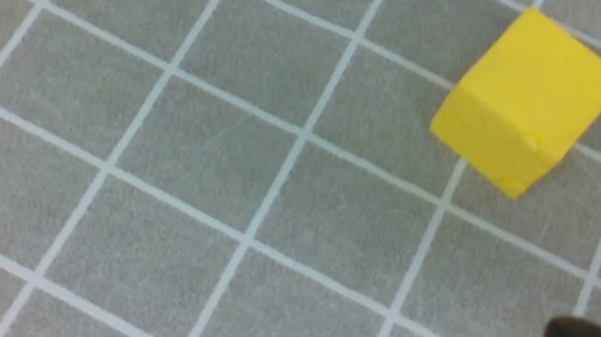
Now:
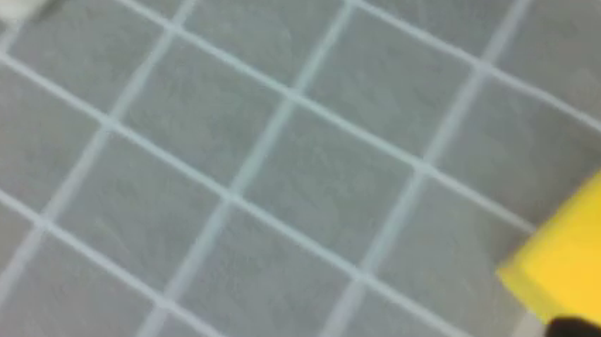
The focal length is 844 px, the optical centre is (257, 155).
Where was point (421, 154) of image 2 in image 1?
[352, 27]
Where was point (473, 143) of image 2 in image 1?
[400, 18]
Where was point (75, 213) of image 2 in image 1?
[4, 85]
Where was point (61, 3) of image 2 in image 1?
out of view
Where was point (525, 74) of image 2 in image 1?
out of view
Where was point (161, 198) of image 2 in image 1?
[99, 72]
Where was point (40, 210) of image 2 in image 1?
out of view
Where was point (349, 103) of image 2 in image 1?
out of view
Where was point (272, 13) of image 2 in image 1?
out of view
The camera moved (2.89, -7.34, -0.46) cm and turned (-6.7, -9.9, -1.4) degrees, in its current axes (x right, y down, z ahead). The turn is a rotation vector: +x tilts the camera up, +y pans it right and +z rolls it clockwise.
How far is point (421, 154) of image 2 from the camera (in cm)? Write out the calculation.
In image 1: (352, 27)
Lens distortion: small
Corrected for the turn = (352, 27) rotated by (6.7, 9.9, 1.4) degrees = (513, -79)
Shift in y = -79 - 154 = -233 px
Pixels from centre = -79 - 155 = -234 px
Depth = (focal length * move down - pixels from centre * move ahead) / shift = (844 * (-7.34) - (-234) * (-0.46)) / (-233) = (-6194.96 - 107.64) / (-233) = -6302.6 / (-233) = 27.0 cm
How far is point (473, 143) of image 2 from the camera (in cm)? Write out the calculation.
In image 1: (400, 18)
Lens distortion: small
Corrected for the turn = (400, 18) rotated by (6.7, 9.9, 1.4) degrees = (567, -89)
Shift in y = -89 - 143 = -232 px
Pixels from centre = -89 - 155 = -244 px
Depth = (focal length * move down - pixels from centre * move ahead) / shift = (844 * (-7.34) - (-244) * (-0.46)) / (-232) = (-6194.96 - 112.24) / (-232) = -6307.2 / (-232) = 27.2 cm
